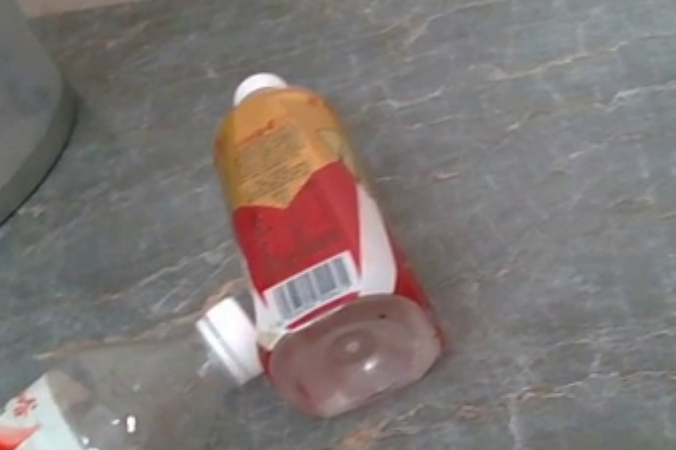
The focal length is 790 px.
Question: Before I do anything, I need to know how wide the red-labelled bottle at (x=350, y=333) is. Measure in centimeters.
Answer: approximately 5.6 cm

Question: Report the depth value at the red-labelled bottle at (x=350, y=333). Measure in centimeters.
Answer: approximately 28.3 cm

